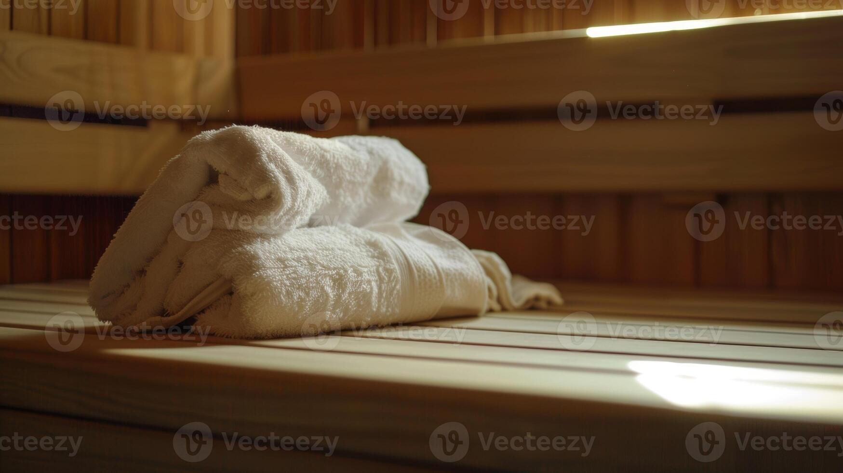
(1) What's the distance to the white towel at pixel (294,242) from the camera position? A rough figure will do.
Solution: Estimated at 100 centimetres.
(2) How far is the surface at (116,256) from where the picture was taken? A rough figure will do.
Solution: Close to 98 centimetres.
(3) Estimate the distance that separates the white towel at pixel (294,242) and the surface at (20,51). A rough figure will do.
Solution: Looks like 57 centimetres.
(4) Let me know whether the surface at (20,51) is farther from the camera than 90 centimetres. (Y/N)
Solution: Y
